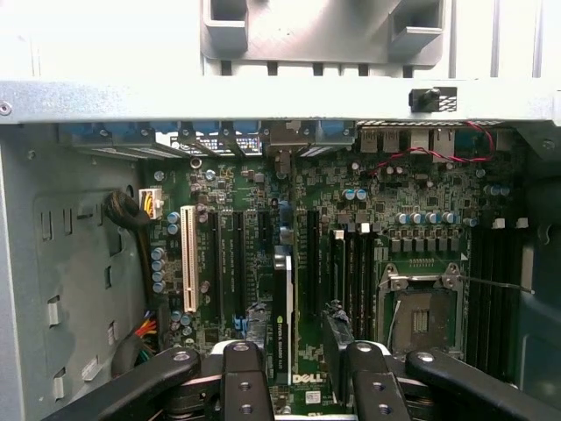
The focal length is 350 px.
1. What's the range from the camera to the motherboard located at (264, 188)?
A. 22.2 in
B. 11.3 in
B.
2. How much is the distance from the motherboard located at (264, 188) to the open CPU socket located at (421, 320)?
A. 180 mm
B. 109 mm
A.
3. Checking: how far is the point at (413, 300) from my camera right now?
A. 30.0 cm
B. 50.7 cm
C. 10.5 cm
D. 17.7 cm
A.
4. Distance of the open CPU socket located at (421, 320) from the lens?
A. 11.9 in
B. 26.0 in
A.
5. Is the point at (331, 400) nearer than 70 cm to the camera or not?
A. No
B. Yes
B.
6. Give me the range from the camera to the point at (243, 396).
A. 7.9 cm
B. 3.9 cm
A.
